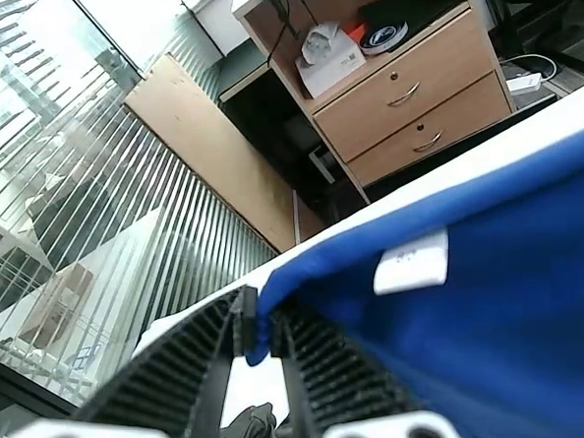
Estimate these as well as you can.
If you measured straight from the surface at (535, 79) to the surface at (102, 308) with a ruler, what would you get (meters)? The estimated distance from the surface at (102, 308) to the surface at (535, 79) is 1.72 metres.
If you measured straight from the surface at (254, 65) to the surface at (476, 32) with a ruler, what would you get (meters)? The estimated distance from the surface at (476, 32) to the surface at (254, 65) is 0.93 metres.
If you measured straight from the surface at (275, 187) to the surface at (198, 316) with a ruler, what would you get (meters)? The estimated distance from the surface at (198, 316) to the surface at (275, 187) is 1.98 metres.
